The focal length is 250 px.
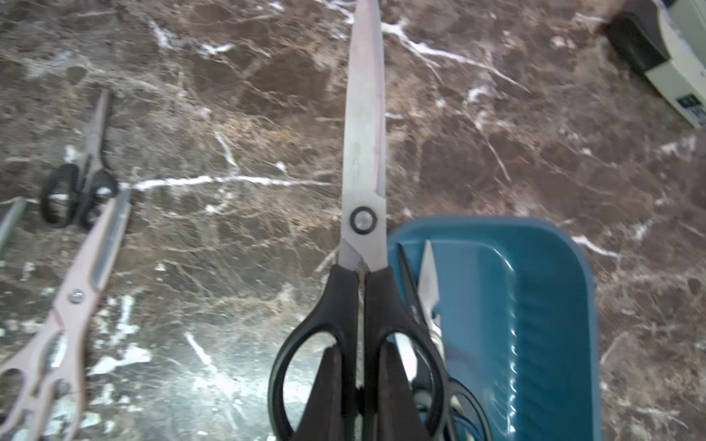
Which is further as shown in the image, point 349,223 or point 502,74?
point 502,74

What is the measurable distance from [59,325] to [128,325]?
4.7 cm

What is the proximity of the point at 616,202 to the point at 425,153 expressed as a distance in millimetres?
208

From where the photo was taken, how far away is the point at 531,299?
219 mm

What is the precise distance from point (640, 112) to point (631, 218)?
10.7 cm

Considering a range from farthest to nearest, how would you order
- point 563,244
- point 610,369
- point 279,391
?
point 610,369
point 563,244
point 279,391

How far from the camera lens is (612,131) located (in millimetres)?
259

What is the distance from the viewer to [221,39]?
230 millimetres

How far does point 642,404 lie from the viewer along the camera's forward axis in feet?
0.81

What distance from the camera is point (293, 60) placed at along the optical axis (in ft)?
0.77

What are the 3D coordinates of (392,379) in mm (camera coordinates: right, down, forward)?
(12, 40, 68)

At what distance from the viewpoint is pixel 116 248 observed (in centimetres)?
21.1

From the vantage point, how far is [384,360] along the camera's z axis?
0.240 ft

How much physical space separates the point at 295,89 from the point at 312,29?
0.06 metres

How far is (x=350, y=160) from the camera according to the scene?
90mm

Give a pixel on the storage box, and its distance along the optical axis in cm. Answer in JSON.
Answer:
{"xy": [535, 287], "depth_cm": 21.6}

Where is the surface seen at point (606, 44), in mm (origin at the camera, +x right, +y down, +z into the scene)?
(274, -175, 264)

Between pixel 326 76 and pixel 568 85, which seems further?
pixel 568 85
